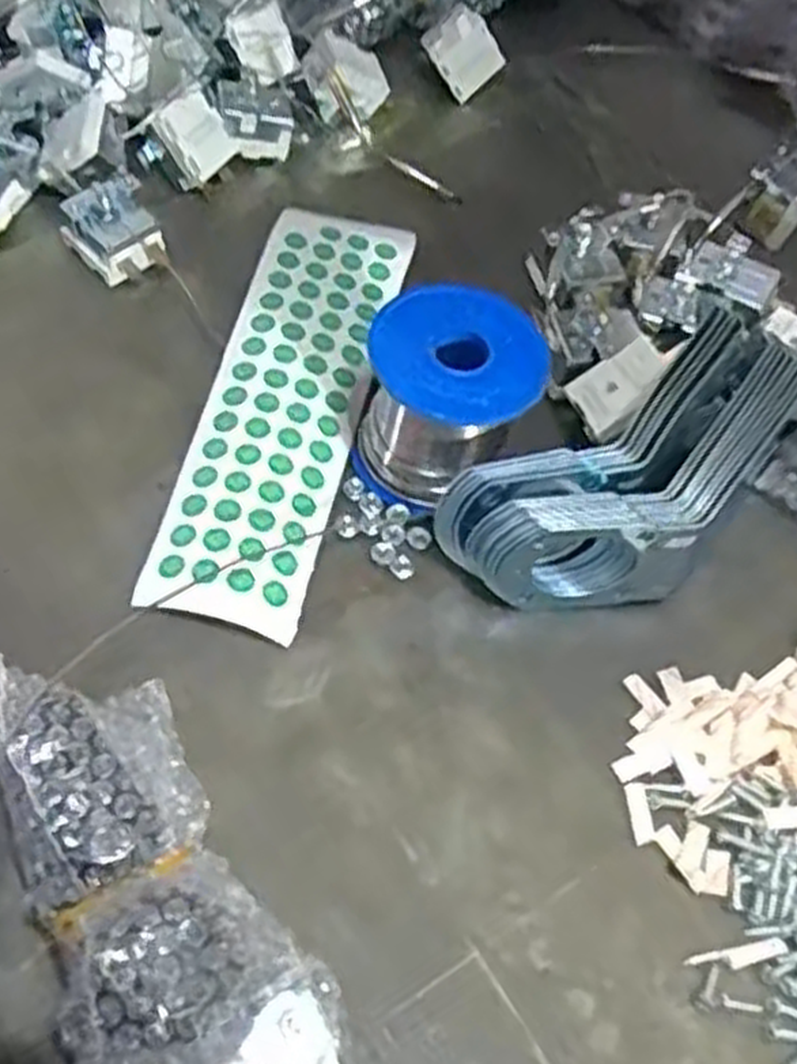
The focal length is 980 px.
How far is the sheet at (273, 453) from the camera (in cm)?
39.0
